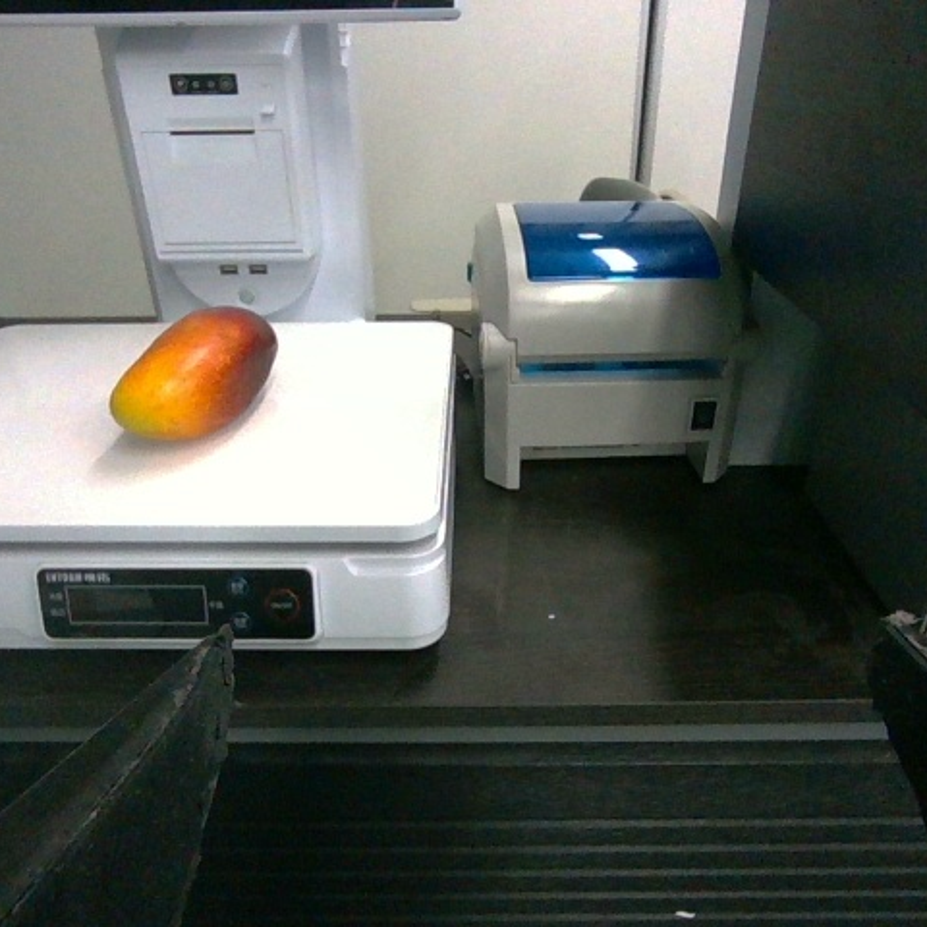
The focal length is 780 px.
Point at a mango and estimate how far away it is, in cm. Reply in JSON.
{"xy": [196, 373], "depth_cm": 40.7}
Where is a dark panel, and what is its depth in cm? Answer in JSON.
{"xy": [900, 290], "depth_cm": 30.4}
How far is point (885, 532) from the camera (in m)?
0.440
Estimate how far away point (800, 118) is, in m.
0.397
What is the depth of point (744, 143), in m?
0.492
